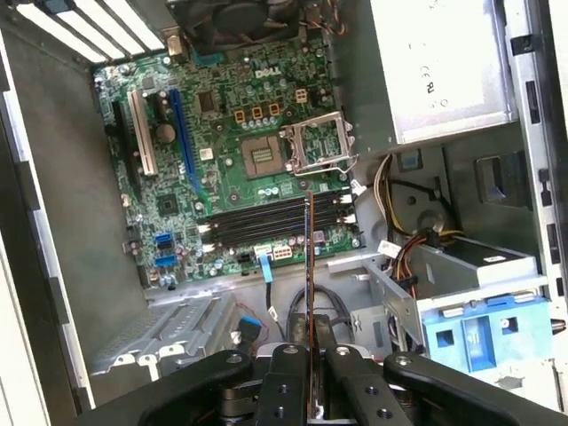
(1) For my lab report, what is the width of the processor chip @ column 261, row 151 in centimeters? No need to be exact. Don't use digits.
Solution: Four centimetres
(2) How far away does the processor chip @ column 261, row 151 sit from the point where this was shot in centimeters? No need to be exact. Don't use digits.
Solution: Thirty-seven centimetres
